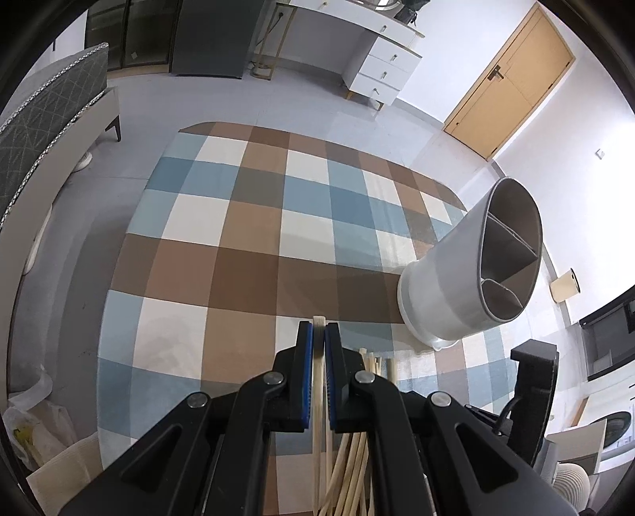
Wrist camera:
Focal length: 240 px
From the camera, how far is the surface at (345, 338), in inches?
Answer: Roughly 9.0 inches
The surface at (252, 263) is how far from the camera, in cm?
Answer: Roughly 23.1 centimeters
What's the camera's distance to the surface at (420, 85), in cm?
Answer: Roughly 155.1 centimeters
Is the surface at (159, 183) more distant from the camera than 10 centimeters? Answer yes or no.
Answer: Yes
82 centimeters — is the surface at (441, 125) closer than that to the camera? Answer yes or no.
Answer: No
